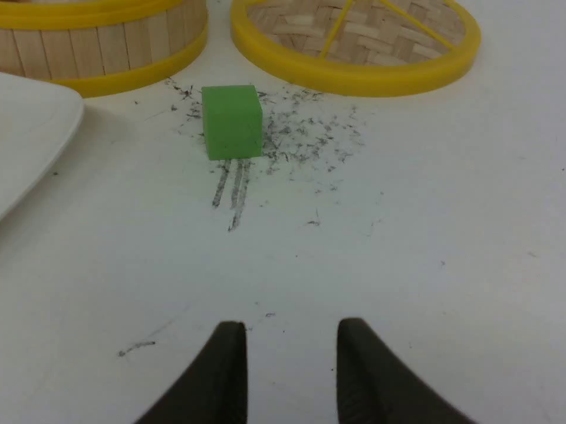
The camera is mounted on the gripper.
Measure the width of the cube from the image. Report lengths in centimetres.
3.6 cm
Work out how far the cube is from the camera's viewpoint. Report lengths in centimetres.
32.5 cm
